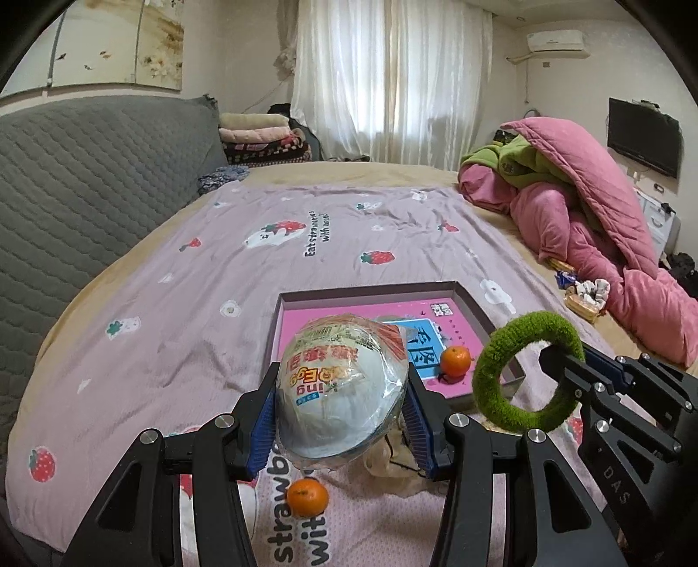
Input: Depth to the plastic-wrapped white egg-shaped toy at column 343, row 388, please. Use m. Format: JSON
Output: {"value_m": 0.077}
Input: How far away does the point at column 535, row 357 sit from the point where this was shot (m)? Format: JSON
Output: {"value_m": 0.330}
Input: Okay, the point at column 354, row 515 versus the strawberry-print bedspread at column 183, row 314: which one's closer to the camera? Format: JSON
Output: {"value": "point at column 354, row 515"}
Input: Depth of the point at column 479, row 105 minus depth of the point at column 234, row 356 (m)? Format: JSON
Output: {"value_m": 1.852}
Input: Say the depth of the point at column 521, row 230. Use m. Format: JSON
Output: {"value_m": 0.699}
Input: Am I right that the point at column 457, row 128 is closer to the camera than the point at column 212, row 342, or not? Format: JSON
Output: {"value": false}
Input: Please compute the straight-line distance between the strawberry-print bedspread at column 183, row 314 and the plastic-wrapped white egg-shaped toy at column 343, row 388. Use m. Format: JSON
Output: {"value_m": 0.421}
